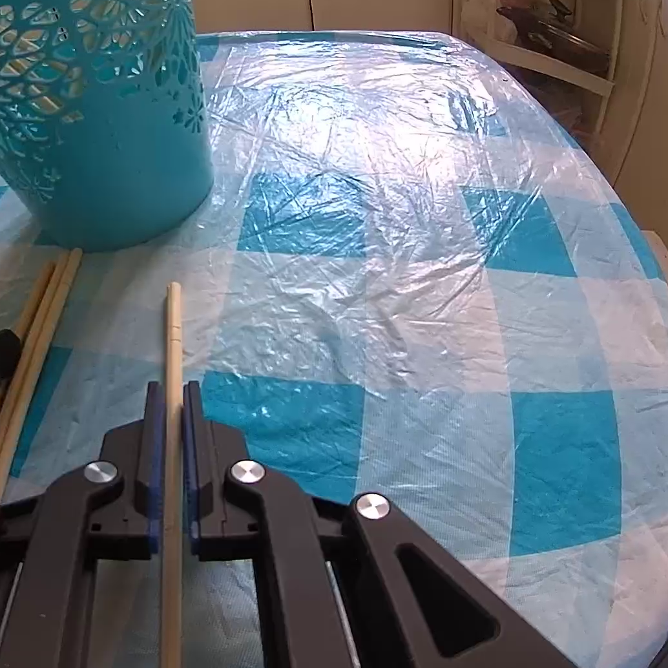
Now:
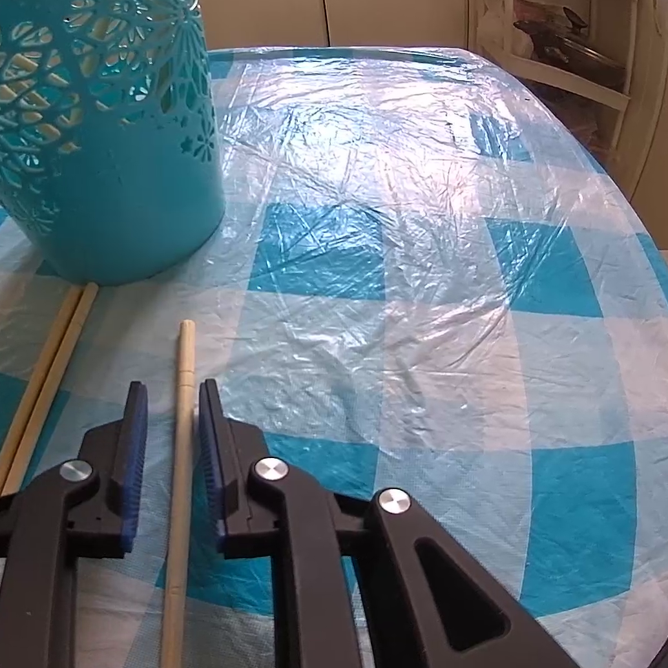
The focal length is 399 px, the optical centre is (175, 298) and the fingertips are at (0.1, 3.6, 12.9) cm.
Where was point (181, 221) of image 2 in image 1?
[173, 188]
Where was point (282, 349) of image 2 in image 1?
[271, 301]
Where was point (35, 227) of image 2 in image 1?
[37, 195]
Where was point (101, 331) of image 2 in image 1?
[100, 290]
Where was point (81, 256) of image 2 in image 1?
[79, 223]
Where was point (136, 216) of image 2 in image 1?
[132, 182]
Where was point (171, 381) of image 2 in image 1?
[162, 338]
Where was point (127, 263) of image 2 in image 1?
[123, 229]
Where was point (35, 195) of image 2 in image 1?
[37, 163]
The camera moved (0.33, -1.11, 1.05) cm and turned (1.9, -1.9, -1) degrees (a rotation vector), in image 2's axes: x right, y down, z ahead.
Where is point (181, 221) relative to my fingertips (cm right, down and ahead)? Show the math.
In image 1: (173, 188)
Lens distortion: too large to triangulate
Depth by eye ≈ 16.2 cm
Right of the camera = (x - centre x) * depth / focal length = (181 - 175) * 16.2 / 399 = 0.2 cm
Down from the camera = (y - centre y) * depth / focal length = (221 - 298) * 16.2 / 399 = -3.1 cm
Offset = (right, down, depth) - fingertips = (0.2, -3.1, 16.2) - (0.1, 3.6, 12.9) = (0.1, -6.7, 3.3) cm
If I closed now, would that point be between the fingertips? no
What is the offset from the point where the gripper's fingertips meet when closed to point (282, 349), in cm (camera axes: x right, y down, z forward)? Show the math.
In image 1: (271, 301)
Lens distortion: small
Corrected for the turn = (271, 301) rotated by (-1.9, 1.9, 1) degrees = (285, 316)
Shift in y = 316 - 349 = -33 px
Pixels from centre = 316 - 298 = 18 px
Depth = (focal length * move down - pixels from centre * move ahead) / shift = (399 * (-1.11) - 18 * 1.05) / (-33) = (-442.89 - 18.9) / (-33) = -461.79 / (-33) = 14.0 cm
Right of the camera = (x - centre x) * depth / focal length = (282 - 175) * 14.0 / 399 = 3.8 cm
Down from the camera = (y - centre y) * depth / focal length = (349 - 298) * 14.0 / 399 = 1.8 cm
Offset = (right, down, depth) - fingertips = (3.8, 1.8, 14.0) - (0.1, 3.6, 12.9) = (3.7, -1.8, 1.1) cm
If I closed now, would that point be between the fingertips? maybe
